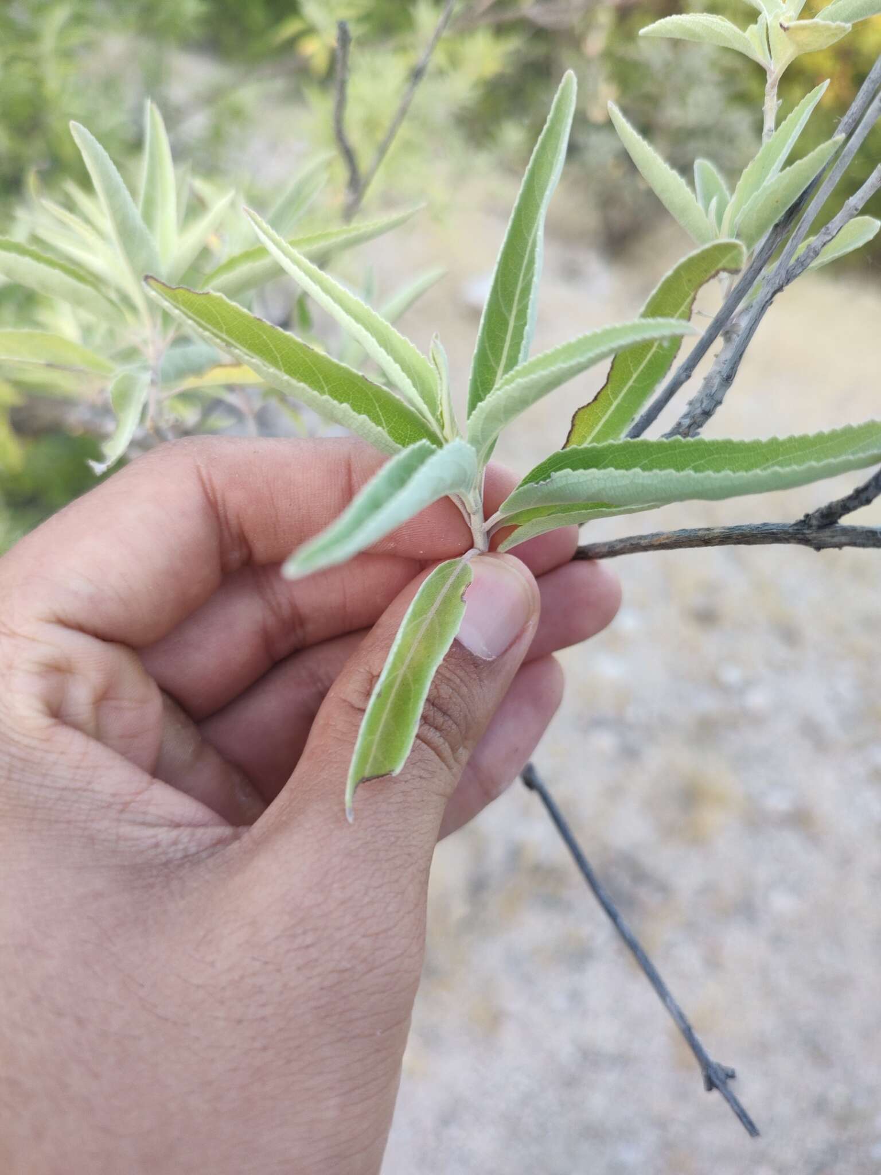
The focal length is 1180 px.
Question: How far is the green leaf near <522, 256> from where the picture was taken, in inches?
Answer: Looks like 8.0 in.

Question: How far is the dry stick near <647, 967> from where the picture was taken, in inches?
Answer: Looks like 9.8 in.

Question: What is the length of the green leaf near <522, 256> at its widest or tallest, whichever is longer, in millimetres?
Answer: Roughly 61 mm.

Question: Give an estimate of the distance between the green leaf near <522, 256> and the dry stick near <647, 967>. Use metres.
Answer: 0.148 m or so.

